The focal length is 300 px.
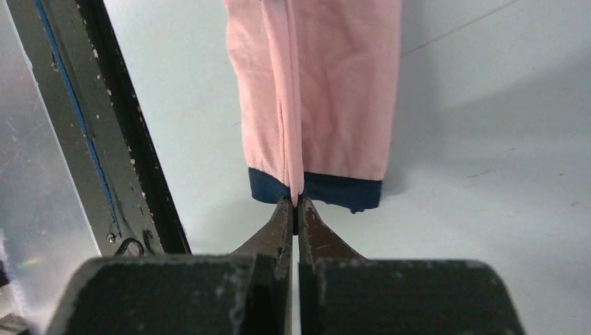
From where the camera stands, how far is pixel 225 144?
0.220m

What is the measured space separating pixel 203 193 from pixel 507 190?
0.204 meters

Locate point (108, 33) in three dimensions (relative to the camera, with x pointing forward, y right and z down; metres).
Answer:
(0.264, -0.169, -0.121)

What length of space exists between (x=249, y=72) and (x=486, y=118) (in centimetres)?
12.5

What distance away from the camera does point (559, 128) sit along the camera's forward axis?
125mm

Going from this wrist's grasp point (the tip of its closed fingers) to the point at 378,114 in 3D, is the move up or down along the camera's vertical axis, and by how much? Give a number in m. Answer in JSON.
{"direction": "up", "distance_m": 0.045}

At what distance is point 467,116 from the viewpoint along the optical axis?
5.56 inches

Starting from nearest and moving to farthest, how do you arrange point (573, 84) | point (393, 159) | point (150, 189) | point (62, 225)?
point (573, 84), point (393, 159), point (150, 189), point (62, 225)

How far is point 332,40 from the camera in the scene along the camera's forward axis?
15.4 centimetres

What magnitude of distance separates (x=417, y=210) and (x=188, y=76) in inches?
7.23

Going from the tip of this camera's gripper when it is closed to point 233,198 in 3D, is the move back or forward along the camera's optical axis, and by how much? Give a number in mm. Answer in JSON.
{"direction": "forward", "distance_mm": 79}

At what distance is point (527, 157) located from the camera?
5.24 inches

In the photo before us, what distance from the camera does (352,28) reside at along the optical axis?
0.148m

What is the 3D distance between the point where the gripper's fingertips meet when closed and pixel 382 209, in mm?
55

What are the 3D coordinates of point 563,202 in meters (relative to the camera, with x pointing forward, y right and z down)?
(0.130, 0.117, 0.015)

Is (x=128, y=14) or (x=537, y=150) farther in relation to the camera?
(x=128, y=14)

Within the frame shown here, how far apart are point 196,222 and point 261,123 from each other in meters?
0.127

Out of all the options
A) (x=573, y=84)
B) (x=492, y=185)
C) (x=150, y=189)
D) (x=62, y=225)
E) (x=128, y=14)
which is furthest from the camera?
(x=62, y=225)

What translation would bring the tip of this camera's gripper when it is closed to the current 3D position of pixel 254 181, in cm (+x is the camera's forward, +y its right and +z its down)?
(4.2, -2.8, -0.9)

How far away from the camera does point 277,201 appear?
0.186m

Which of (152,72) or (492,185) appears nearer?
(492,185)

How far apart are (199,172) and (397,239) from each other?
0.157 meters

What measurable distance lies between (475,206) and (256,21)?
5.98 inches

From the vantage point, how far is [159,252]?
0.952 feet

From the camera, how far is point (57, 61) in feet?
0.980

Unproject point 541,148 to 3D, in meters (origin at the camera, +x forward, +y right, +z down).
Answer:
(0.130, 0.107, -0.009)

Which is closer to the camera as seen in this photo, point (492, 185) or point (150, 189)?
point (492, 185)
